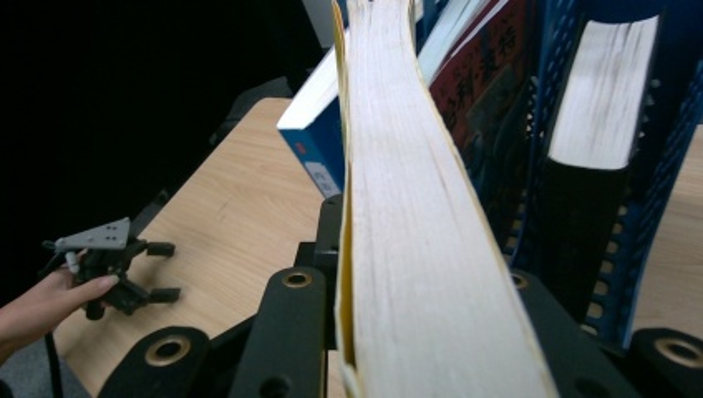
> Is the black-spined book near <594, 150> more distant from the camera than 38 cm?
No.
> Is the surface at <237, 211> more distant from the camera than 30 cm?
Yes.
> Is the surface at <108, 249> more distant from the camera than 28 cm?
Yes.
> Is the surface at <677, 209> more distant from the camera than 15 cm?
Yes.
